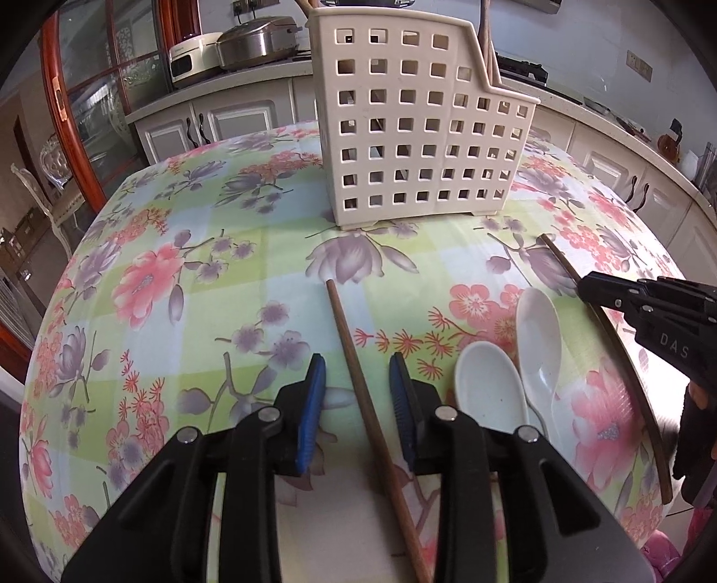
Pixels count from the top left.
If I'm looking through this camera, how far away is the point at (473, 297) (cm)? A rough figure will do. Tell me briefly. The distance from the camera to the point at (473, 297) is 16 cm.
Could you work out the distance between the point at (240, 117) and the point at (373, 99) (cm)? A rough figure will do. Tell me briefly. distance from the point at (240, 117) to the point at (373, 99) is roughly 78 cm
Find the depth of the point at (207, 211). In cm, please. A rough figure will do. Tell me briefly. The point at (207, 211) has a depth from the camera of 23 cm.
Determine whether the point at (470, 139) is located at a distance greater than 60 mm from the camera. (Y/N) Y
